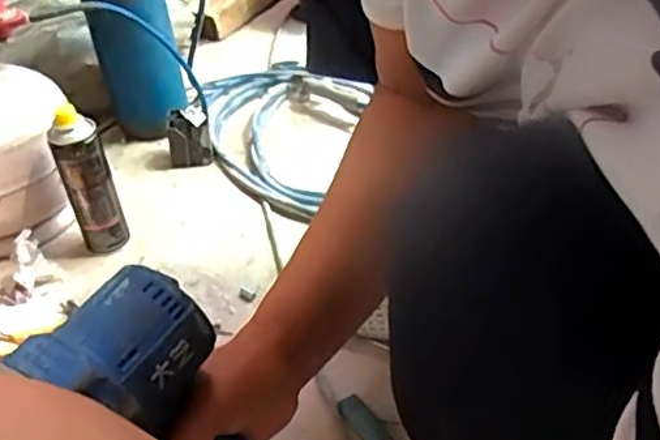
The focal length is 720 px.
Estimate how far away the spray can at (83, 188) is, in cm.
79.4
